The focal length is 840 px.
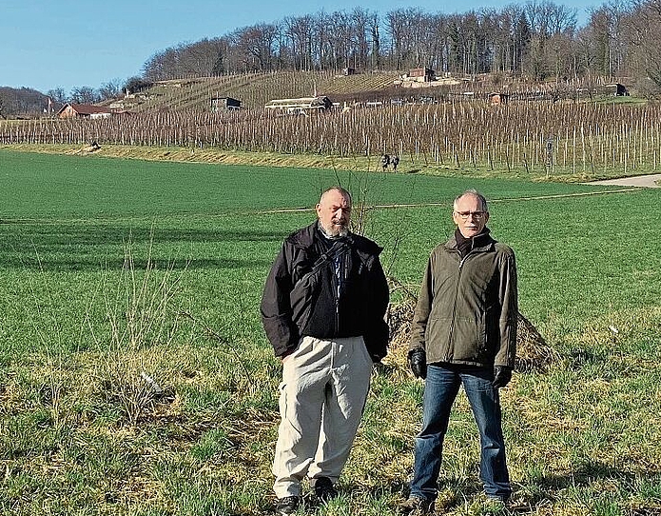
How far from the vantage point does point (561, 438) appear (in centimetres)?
614

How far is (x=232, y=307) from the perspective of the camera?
40.5ft

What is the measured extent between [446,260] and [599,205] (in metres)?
31.9

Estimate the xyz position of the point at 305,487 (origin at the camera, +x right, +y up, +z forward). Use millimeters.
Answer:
(-148, -1377, 5055)

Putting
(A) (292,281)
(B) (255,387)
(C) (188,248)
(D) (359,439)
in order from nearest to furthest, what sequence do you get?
(A) (292,281)
(D) (359,439)
(B) (255,387)
(C) (188,248)

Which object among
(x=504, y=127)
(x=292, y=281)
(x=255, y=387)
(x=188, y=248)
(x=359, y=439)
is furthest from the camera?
(x=504, y=127)

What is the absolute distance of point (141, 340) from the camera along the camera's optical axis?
736cm

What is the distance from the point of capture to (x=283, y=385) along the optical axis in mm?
4857

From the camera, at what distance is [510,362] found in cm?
459

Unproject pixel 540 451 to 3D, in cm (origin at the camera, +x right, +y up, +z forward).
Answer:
(147, -136, 592)

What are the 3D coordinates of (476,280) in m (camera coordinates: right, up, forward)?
(0.80, -0.12, 4.65)

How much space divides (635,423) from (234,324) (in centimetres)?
580

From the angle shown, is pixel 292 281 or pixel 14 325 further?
pixel 14 325

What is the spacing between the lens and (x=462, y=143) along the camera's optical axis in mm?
70437

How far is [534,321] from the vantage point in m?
11.1

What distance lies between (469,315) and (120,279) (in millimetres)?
10731

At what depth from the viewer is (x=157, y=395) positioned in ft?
22.5

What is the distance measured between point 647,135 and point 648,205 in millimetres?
39081

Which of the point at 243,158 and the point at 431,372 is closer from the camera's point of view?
the point at 431,372

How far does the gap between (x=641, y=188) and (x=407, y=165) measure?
75.7 ft

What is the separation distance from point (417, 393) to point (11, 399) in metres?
3.40

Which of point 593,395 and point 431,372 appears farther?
point 593,395

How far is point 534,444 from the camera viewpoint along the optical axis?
19.9ft
